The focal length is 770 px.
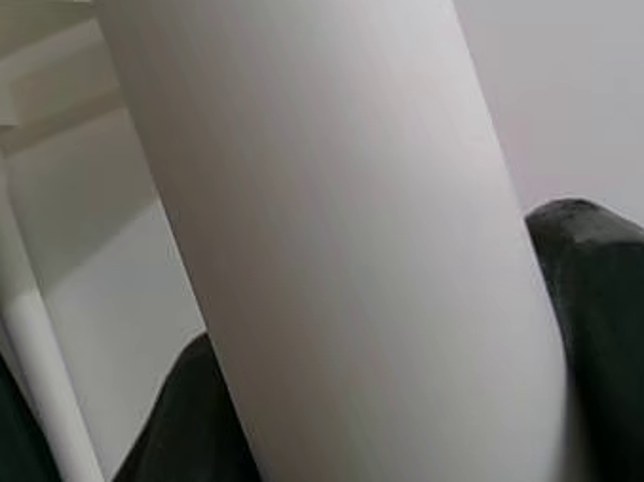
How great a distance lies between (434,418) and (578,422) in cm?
1.4

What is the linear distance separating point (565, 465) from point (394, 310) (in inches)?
0.80

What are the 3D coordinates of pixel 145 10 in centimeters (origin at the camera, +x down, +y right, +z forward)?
(-1.9, -1.5, 6.5)

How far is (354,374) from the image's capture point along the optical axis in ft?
0.200

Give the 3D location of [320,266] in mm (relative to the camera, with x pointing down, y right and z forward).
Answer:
(2, 0, 61)

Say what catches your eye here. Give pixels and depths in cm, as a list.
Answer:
- white leg [310,160]: 6.1 cm

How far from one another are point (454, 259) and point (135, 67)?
0.032m

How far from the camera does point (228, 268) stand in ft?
0.214

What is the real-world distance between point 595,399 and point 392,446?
17 millimetres

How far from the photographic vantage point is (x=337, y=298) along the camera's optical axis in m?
0.061

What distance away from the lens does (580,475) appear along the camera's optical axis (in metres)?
0.065

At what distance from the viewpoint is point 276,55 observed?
0.199 feet

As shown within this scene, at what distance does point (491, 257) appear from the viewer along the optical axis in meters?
0.064

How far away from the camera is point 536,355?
0.064m

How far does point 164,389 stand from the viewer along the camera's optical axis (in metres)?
0.074
